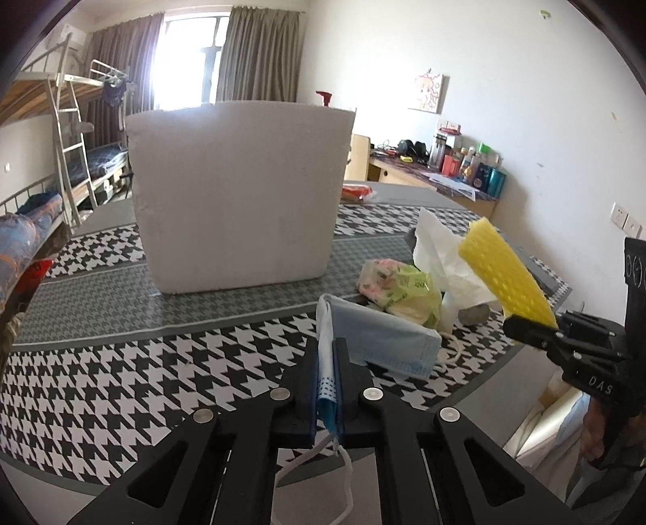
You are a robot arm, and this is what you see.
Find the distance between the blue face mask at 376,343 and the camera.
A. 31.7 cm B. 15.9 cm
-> B
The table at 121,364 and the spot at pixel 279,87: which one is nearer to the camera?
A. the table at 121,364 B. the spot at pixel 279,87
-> A
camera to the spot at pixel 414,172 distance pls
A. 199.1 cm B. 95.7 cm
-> B
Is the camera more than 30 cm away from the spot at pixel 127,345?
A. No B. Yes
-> A
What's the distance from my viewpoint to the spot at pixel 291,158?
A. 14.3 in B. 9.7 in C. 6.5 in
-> C
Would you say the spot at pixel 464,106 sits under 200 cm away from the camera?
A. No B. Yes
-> B
